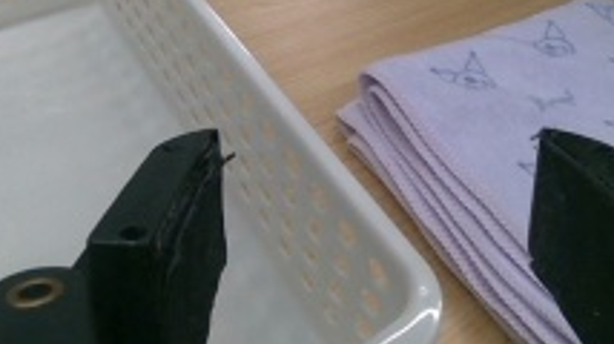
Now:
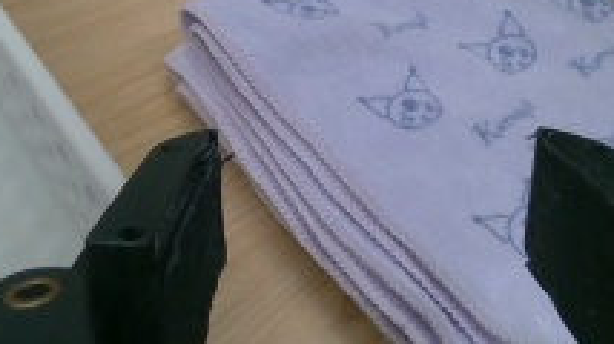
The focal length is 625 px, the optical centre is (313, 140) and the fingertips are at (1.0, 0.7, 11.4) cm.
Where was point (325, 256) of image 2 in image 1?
[497, 300]
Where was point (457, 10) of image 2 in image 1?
[602, 90]
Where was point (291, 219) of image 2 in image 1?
[463, 264]
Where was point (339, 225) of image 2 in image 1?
[510, 273]
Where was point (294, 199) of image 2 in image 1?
[466, 247]
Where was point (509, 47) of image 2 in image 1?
out of view
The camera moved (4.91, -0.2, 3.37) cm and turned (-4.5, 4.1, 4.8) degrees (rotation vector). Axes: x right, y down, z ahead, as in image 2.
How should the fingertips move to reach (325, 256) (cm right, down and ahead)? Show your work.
Match in image 1: (497, 300)
Lens distortion: small
Without the rotation = (497, 300) rotated by (4.5, -4.1, -4.8) degrees = (457, 233)
Parallax in x = 457 − 325 = 132 px
Pixels from centre = 457 − 313 = 144 px
Depth = (focal length × move right − pixels from centre × move ahead) ÷ parallax = (625 × 4.91 − 144 × 3.37) ÷ 132 = (3068.75 − 485.28) ÷ 132 = 2583.47 ÷ 132 = 19.6 cm
Right of the camera = (x − centre x) × depth ÷ focal length = (325 − 313) × 19.6 ÷ 625 = 0.4 cm
Down from the camera = (y − centre y) × depth ÷ focal length = (256 − 140) × 19.6 ÷ 625 = 3.6 cm
Offset = (right, down, depth) − fingertips = (0.4, 3.6, 19.6) − (1.0, 0.7, 11.4) = (-0.6, 2.9, 8.2) cm
If I closed now, would that point be between the fingertips? no
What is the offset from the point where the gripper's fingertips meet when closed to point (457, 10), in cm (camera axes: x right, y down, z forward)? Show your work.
Match in image 1: (602, 90)
Lens distortion: small
Without the rotation = (602, 90) rotated by (4.5, -4.1, -4.8) degrees = (545, 21)
Parallax in x = 545 − 457 = 88 px
Pixels from centre = 545 − 313 = 232 px
Depth = (focal length × move right − pixels from centre × move ahead) ÷ parallax = (625 × 4.91 − 232 × 3.37) ÷ 88 = (3068.75 − 781.84) ÷ 88 = 2286.91 ÷ 88 = 26.0 cm
Right of the camera = (x − centre x) × depth ÷ focal length = (457 − 313) × 26.0 ÷ 625 = 6.0 cm
Down from the camera = (y − centre y) × depth ÷ focal length = (10 − 140) × 26.0 ÷ 625 = -5.4 cm
Offset = (right, down, depth) − fingertips = (6.0, -5.4, 26.0) − (1.0, 0.7, 11.4) = (5.0, -6.1, 14.6) cm
If I closed now, would that point be between the fingertips? no
